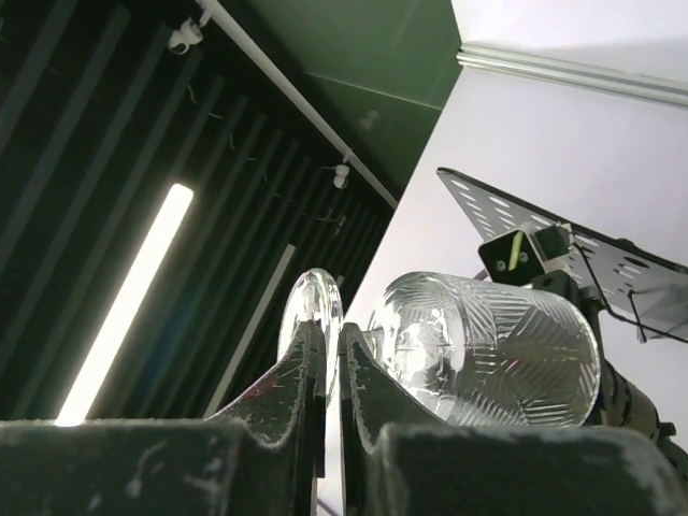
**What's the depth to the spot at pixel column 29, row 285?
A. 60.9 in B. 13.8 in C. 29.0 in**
A

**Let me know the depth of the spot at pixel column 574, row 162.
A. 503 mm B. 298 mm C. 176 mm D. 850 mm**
D

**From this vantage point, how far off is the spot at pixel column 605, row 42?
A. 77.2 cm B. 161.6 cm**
A

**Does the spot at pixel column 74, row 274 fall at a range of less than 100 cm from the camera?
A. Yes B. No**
B

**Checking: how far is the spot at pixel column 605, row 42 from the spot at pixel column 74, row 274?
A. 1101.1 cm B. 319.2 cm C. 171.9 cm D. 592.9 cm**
C

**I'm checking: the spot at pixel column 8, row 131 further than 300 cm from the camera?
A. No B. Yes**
A

